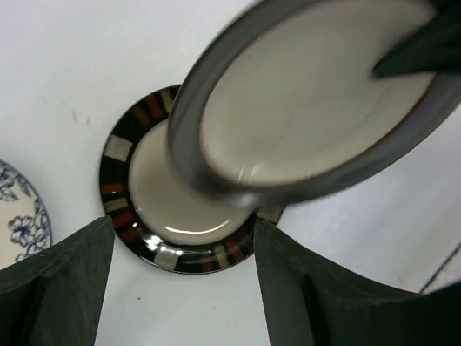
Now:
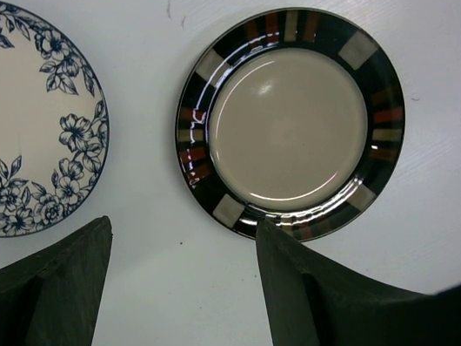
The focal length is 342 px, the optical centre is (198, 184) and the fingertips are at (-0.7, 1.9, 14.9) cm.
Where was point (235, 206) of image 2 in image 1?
[171, 253]
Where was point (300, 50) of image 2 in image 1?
[181, 115]
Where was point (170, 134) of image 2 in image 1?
[100, 209]
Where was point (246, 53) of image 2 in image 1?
[141, 130]
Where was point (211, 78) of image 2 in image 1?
[120, 156]
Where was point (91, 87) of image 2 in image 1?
[27, 190]
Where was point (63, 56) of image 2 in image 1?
out of view
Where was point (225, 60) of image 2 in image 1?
[126, 139]
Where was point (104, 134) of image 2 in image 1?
[46, 224]
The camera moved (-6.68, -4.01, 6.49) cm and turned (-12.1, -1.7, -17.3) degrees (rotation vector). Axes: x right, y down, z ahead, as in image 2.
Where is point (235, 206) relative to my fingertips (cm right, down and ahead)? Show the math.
In image 1: (171, 253)
Lens distortion: small
With the camera's turn undone = (171, 253) rotated by (12.1, 1.7, 17.3) degrees = (173, 171)
Shift in x = 173 - 235 = -62 px
Pixels from centre = 173 - 198 = -25 px
Depth = (focal length · move right - pixels from centre · move ahead) / shift = (342 · (-6.68) - (-25) · 6.49) / (-62) = (-2284.56 - (-162.25)) / (-62) = -2122.31 / (-62) = 34.2 cm
Right of the camera = (x - centre x) · depth / focal length = (235 - 198) · 34.2 / 342 = 3.7 cm
Down from the camera = (y - centre y) · depth / focal length = (206 - 184) · 34.2 / 342 = 2.2 cm
From the fingertips = (right, down, depth) - fingertips = (3.7, 2.2, 34.2) - (-0.7, 1.9, 14.9) = (4.4, 0.3, 19.3) cm
Would closing now pinch that exact spot? no
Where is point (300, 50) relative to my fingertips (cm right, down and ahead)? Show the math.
In image 1: (181, 115)
Lens distortion: small
With the camera's turn undone = (181, 115) rotated by (12.1, 1.7, 17.3) degrees = (224, 36)
Shift in x = 224 - 300 = -76 px
Pixels from centre = 224 - 198 = 26 px
Depth = (focal length · move right - pixels from centre · move ahead) / shift = (342 · (-6.68) - 26 · 6.49) / (-76) = (-2284.56 - 168.74) / (-76) = -2453.3 / (-76) = 32.3 cm
Right of the camera = (x - centre x) · depth / focal length = (300 - 198) · 32.3 / 342 = 9.6 cm
Down from the camera = (y - centre y) · depth / focal length = (50 - 184) · 32.3 / 342 = -12.7 cm
From the fingertips = (right, down, depth) - fingertips = (9.6, -12.7, 32.3) - (-0.7, 1.9, 14.9) = (10.3, -14.6, 17.4) cm
Would closing now pinch that exact spot? no
